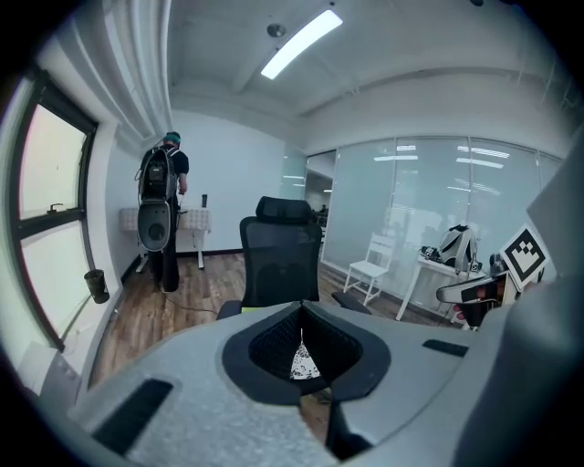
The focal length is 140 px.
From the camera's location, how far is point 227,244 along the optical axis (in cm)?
243.6

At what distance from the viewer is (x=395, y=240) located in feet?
5.60

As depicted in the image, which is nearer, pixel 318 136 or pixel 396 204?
pixel 396 204

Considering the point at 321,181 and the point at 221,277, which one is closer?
the point at 221,277

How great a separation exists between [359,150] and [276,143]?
1.63m

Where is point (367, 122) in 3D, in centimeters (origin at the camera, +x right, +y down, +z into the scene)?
(125.2, -195.9, 187.9)

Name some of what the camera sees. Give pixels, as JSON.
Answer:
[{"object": "cushion", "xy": [303, 366]}]

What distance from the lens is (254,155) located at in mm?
2351

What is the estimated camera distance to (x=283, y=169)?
278.5 centimetres

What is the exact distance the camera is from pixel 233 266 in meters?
2.07

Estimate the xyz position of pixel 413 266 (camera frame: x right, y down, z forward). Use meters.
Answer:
(1.579, 0.444, 1.497)

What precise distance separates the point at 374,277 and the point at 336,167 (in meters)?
2.10

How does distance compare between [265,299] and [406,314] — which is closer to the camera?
[265,299]

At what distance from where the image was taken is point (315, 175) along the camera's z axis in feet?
10.57

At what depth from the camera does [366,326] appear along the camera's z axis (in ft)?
0.21

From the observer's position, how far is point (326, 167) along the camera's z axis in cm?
282.0

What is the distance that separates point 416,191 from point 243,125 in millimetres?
3037

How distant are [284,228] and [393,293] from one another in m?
1.93
